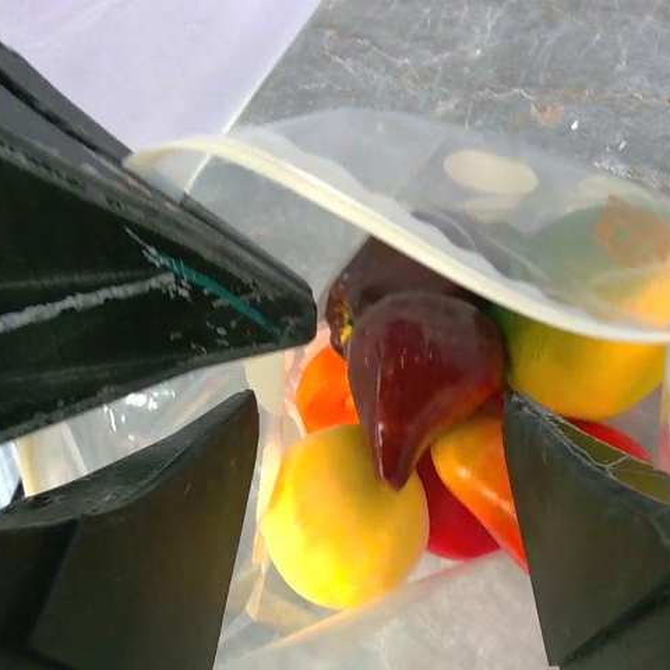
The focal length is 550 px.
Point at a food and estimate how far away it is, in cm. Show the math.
Pixel: (346, 536)
Endpoints: (280, 469), (407, 576)
Size in pixels = √((407 − 280)² + (576 − 469)²) = 166 px
Actual size ≈ 5.7 cm
Depth = focal length × actual size / size in pixels = 550 × 5.7 / 166 = 18.9 cm
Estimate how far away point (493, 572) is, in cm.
28.3
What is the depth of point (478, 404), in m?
0.182
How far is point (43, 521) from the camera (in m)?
0.063
